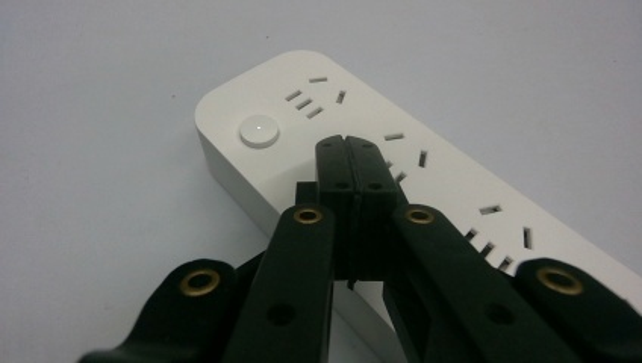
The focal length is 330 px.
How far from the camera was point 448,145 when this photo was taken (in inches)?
4.84

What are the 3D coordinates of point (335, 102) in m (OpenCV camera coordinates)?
(0.006, -0.032, 0.133)

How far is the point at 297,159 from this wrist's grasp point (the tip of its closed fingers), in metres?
0.016

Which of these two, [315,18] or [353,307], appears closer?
[353,307]

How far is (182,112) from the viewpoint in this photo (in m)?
0.167

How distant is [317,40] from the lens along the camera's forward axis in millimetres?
206

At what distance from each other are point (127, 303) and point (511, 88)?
221 mm

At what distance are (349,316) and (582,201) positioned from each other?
0.127 m

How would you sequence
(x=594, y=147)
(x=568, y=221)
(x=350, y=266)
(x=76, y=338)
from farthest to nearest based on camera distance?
1. (x=594, y=147)
2. (x=568, y=221)
3. (x=76, y=338)
4. (x=350, y=266)

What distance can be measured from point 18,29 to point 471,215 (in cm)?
26.7

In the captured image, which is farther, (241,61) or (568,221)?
(241,61)

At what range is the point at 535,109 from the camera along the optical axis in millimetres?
185

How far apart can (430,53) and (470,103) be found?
46 mm

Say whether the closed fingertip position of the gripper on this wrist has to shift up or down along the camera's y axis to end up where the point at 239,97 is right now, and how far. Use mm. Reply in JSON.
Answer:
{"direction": "up", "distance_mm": 29}

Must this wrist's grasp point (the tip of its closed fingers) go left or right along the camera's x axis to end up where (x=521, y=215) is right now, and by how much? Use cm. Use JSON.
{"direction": "right", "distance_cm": 6.2}

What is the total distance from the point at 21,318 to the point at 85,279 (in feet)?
0.069

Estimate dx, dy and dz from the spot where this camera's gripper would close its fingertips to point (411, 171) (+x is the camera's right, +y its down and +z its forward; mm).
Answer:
(27, 1, 8)

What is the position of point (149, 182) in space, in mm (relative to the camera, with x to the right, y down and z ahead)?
(-76, 0, 144)

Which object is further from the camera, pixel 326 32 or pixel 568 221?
pixel 326 32

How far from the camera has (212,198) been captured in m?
0.141

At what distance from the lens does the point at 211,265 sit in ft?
0.212

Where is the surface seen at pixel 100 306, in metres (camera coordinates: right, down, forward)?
(-0.078, 0.044, 0.116)

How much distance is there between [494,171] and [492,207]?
0.187 feet

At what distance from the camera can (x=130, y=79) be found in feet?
0.583

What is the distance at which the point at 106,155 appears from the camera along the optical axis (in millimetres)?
151

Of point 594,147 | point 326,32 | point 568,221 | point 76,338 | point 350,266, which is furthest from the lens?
point 326,32

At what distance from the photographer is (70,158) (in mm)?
149
